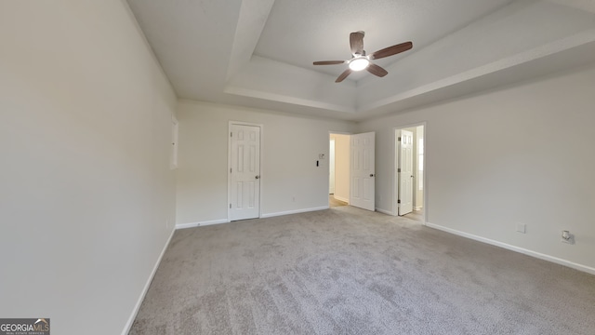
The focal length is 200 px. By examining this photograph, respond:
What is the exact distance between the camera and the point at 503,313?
1.63m

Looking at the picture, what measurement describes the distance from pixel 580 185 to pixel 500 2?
234cm

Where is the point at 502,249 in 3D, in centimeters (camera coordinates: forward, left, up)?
(279, -293, -118)

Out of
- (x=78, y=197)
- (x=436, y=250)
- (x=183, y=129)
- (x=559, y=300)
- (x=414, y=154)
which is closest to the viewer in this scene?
(x=78, y=197)

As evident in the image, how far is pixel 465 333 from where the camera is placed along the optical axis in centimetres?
143

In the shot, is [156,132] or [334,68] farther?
[334,68]

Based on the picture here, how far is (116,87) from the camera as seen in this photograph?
1300 mm

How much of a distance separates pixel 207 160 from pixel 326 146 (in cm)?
281

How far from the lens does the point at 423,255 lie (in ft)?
8.56

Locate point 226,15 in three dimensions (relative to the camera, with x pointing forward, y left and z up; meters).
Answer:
(1.62, 0.59, 1.26)

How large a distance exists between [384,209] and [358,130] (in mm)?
2212

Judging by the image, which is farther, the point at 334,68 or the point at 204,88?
the point at 334,68

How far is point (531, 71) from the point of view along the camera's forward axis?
2447 millimetres

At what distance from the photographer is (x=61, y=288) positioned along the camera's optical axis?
845 mm

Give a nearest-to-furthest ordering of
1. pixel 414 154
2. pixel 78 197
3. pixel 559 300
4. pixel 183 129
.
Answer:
1. pixel 78 197
2. pixel 559 300
3. pixel 183 129
4. pixel 414 154

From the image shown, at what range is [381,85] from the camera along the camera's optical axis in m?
3.84

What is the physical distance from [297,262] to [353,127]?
4128 mm

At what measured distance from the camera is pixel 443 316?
159 centimetres

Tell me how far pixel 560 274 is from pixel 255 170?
14.7 feet

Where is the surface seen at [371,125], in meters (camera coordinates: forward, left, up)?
(5.07, -1.92, 1.10)

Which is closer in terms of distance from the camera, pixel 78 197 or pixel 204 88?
pixel 78 197

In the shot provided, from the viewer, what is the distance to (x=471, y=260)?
249 cm

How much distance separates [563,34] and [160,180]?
468 centimetres
